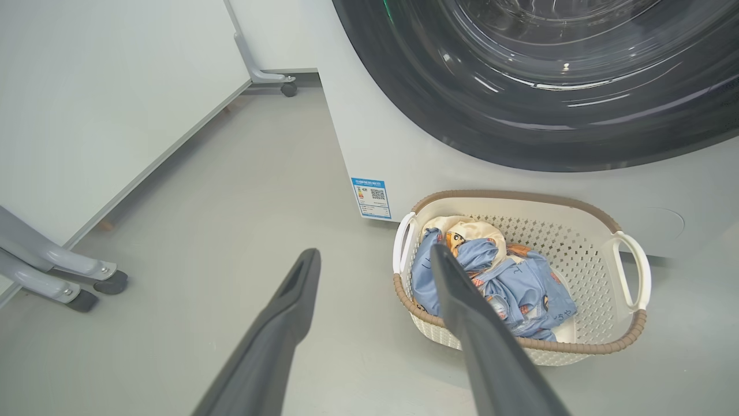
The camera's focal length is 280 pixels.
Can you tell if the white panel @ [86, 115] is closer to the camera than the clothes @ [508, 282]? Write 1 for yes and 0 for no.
0
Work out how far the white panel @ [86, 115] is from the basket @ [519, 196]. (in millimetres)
Approximately 961 millimetres
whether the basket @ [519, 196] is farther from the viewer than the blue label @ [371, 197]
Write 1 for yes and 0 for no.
0
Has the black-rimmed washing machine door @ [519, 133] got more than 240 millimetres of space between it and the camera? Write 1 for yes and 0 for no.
1
